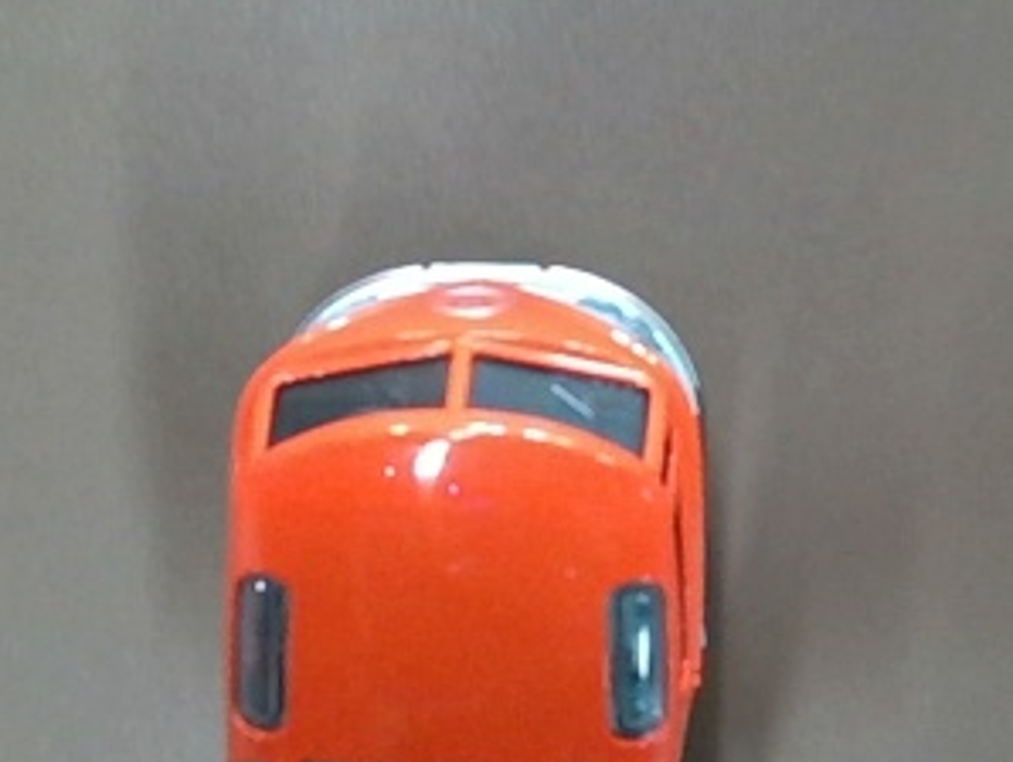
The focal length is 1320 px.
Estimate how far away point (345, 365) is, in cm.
11.7
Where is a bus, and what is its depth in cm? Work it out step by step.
Location: (467, 464)
Opposite edges: (229, 734), (684, 734)
Size in pixels = 684 - 229 = 455 px
Physical size ≈ 4.0 cm
Depth = focal length * physical size / size in pixels = 1320 * 4.0 / 455 = 11.6 cm
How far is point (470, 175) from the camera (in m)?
0.157
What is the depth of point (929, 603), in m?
0.161
